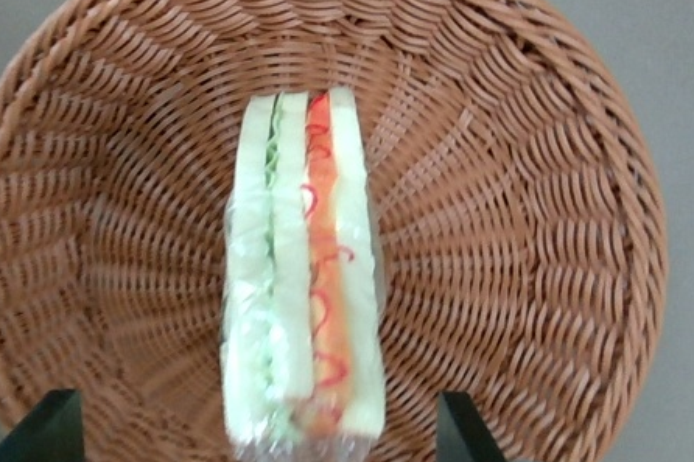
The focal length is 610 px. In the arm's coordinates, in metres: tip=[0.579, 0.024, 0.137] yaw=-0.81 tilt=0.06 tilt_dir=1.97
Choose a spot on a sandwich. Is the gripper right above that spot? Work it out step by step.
Sandwich: pixel (302, 277)
Spot straight below the gripper: (269, 380)
Error right in the image: about 0.009 m
Error up in the image: about 0.024 m
Image right, in the arm's axes = (cos(yaw), sin(yaw)) = (cos(-0.81), sin(-0.81)) = (0.689, -0.724)
Image up, in the arm's axes = (-sin(yaw), cos(yaw)) = (0.724, 0.689)
Move = error right * image right + error up * image up = 0.009 * (0.689, -0.724) + 0.024 * (0.724, 0.689) = (0.024, 0.010) m
Target = tip + move = (0.579, 0.024) + (0.024, 0.010) = (0.603, 0.034) m
Length of the move = sqrt(0.024^2 + 0.010^2) = 0.026 m
Lined up (within 0.02 m)? 0.026 >= 0.02, so no
